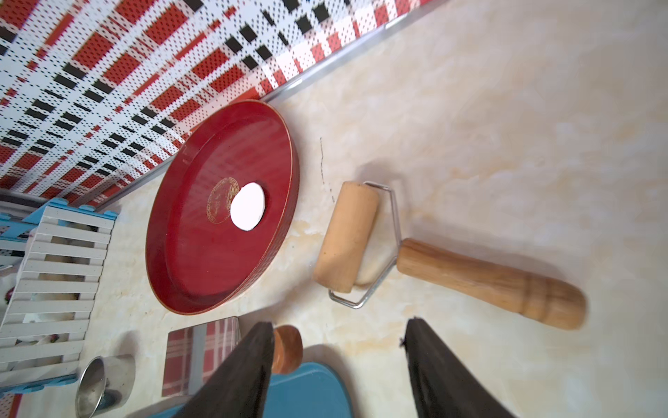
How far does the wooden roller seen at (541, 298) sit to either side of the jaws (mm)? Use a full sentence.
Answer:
The left/right gap between the gripper fingers and the wooden roller seen at (541, 298) measures 129mm right.
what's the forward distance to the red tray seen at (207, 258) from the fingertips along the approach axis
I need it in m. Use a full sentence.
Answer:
Along the tool axis, the red tray seen at (207, 258) sits beyond the tool tip by 0.208m.
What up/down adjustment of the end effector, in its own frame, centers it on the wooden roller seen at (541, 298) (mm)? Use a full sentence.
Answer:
The up/down offset of the wooden roller seen at (541, 298) from the tool axis, in the end effector's frame, is 27mm down.
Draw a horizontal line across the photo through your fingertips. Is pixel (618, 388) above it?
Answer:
No.
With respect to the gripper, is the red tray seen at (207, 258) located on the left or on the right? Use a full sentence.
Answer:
With respect to the fingers, the red tray seen at (207, 258) is located on the left.
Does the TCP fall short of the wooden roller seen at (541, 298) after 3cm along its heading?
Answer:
yes
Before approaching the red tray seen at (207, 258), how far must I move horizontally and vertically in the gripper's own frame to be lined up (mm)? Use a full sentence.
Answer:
To line the gripper up with the red tray seen at (207, 258) in its own frame, it should move 190mm left and 129mm down.
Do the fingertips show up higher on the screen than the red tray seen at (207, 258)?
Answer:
No.
